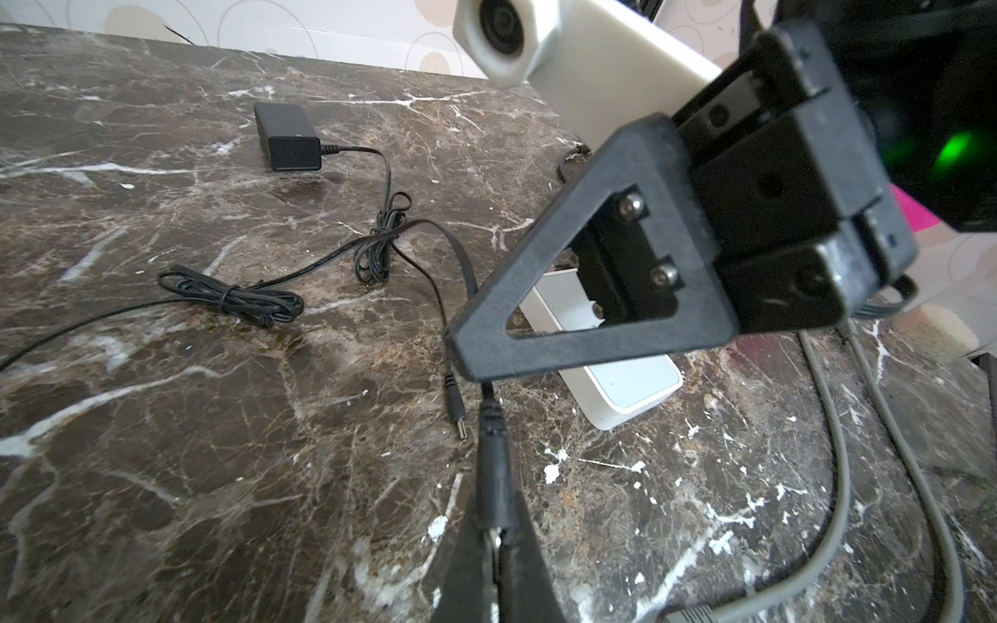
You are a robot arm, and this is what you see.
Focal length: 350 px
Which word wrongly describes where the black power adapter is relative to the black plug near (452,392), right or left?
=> right
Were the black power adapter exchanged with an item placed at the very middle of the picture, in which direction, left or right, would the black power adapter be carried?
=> right
